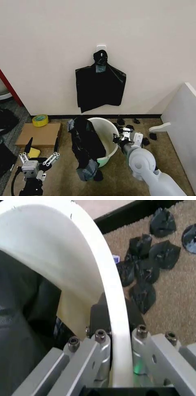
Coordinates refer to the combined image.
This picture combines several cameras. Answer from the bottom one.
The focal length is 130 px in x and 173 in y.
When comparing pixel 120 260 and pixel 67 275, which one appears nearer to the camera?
pixel 67 275

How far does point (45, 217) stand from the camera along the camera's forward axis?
14.3 cm

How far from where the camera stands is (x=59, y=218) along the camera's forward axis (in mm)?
135

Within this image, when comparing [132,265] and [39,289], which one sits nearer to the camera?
[39,289]

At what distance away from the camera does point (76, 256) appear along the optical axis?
16.2 cm

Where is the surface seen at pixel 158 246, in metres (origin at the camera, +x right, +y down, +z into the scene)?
(0.167, -0.107, 0.366)

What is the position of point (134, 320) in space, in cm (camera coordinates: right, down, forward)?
(2.8, 1.3, 10.2)

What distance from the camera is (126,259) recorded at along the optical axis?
388 mm

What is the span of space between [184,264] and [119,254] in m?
0.175

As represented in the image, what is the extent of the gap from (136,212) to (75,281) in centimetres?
30.1

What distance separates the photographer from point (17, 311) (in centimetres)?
16.4

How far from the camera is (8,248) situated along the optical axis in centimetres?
17.6

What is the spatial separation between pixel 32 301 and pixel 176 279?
12.72 inches

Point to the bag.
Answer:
(8, 323)

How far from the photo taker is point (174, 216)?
372 mm

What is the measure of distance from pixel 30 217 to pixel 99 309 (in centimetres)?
11.6

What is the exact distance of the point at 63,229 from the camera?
14.3cm

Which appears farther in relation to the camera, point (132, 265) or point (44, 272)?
point (132, 265)
